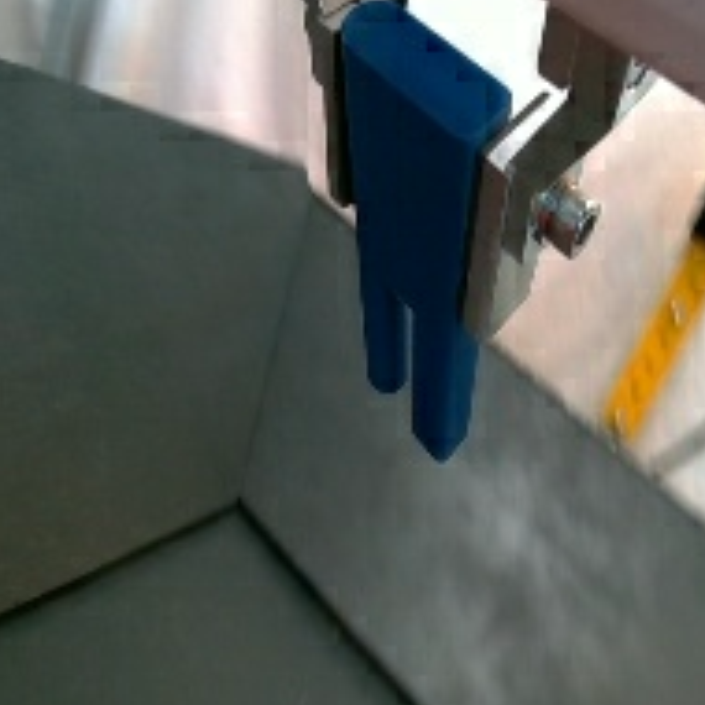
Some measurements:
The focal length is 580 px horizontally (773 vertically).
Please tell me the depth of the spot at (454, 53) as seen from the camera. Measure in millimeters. Approx. 115 millimeters
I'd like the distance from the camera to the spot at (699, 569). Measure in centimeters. Approx. 38.3 centimeters
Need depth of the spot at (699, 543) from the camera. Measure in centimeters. Approx. 39.2 centimeters
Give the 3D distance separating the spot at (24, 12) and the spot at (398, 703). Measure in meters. Approx. 0.849 meters
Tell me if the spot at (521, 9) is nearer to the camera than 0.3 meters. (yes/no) No
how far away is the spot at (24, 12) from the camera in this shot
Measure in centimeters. Approx. 82.8 centimeters
